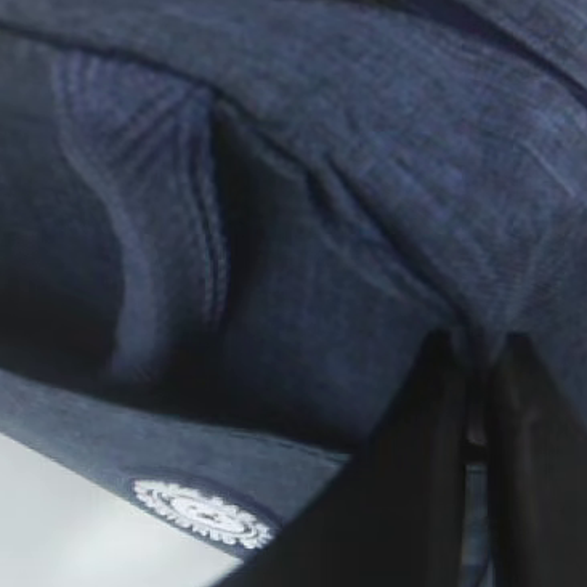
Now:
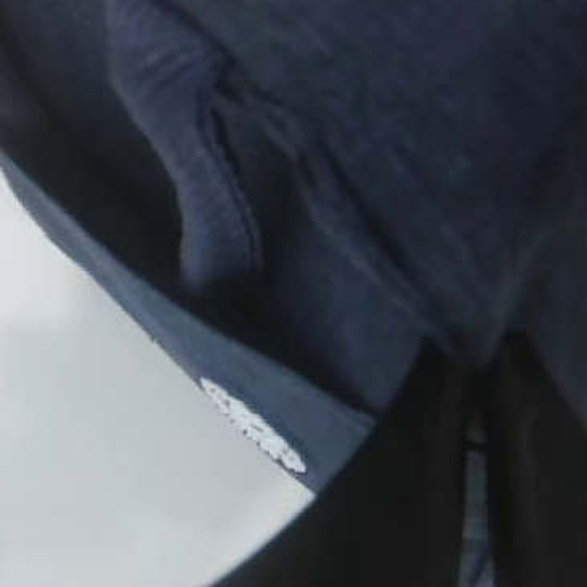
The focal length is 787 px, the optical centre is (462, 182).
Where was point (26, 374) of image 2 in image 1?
out of view
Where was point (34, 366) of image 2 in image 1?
out of view
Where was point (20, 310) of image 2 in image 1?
out of view
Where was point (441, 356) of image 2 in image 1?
on the gripper
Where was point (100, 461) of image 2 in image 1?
out of view
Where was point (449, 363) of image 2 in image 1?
on the gripper
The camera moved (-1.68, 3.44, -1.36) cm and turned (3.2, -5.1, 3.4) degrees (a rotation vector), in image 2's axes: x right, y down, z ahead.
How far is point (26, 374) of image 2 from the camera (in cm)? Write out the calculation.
In image 1: out of view, so can't triangulate
Depth by eye ≈ 24.8 cm
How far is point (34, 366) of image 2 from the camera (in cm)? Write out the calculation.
In image 1: out of view, so can't triangulate
Depth by eye ≈ 24.9 cm
